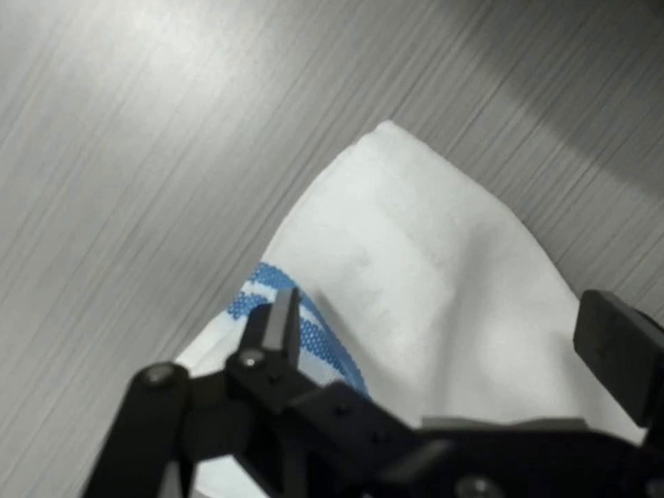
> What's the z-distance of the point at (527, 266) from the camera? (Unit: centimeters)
I'd say 17.4 cm.
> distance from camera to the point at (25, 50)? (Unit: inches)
Roughly 7.8 in.
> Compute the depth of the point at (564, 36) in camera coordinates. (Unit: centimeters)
The depth is 17.6 cm.
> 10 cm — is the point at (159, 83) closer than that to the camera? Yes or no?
no
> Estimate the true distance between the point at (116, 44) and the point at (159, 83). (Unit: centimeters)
Approximately 2.1 cm.
